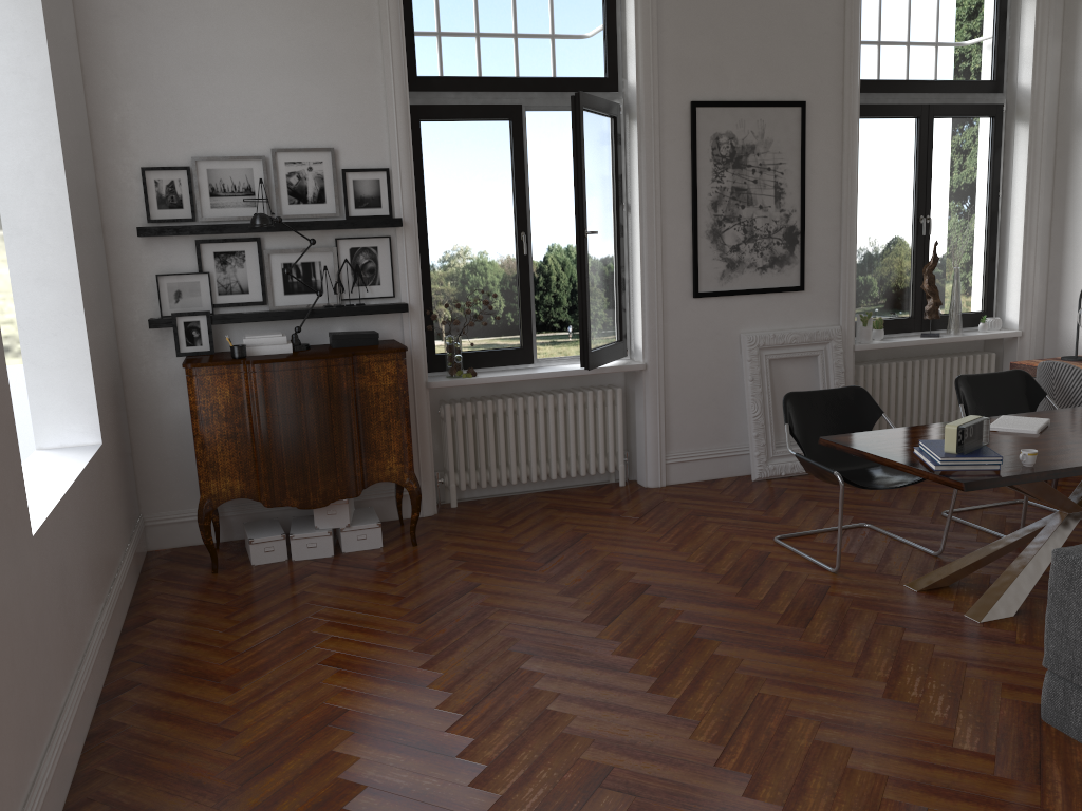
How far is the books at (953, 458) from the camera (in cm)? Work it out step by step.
Opposite edges: (914, 450), (1002, 461)
Actual size ≈ 38.7 cm
Size in pixels = sqrt((1002 - 914)^2 + (461 - 450)^2) = 89 px
Focal length ≈ 940 px
Distance from the camera = focal length * actual size / size in pixels = 940 * 38.7 / 89 = 408.7 cm
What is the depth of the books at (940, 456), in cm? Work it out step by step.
Opposite edges: (918, 450), (998, 453)
Actual size ≈ 34.8 cm
Size in pixels = sqrt((998 - 918)^2 + (453 - 450)^2) = 80 px
Distance from the camera = focal length * actual size / size in pixels = 940 * 34.8 / 80 = 408.9 cm
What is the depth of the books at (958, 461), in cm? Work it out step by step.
Opposite edges: (916, 455), (1001, 455)
Actual size ≈ 37.1 cm
Size in pixels = 1001 - 916 = 85 px
Distance from the camera = focal length * actual size / size in pixels = 940 * 37.1 / 85 = 410.3 cm
